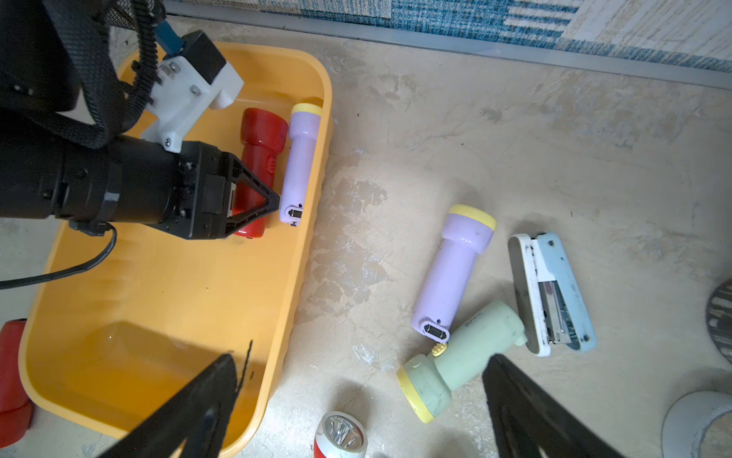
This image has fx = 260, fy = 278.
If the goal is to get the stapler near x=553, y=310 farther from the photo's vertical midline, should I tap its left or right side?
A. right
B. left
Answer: B
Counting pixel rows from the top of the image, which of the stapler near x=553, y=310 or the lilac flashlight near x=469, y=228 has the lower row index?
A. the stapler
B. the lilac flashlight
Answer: B
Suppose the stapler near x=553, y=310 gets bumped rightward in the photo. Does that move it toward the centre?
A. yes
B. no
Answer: B
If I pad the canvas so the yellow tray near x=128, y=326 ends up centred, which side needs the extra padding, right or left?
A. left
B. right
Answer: A
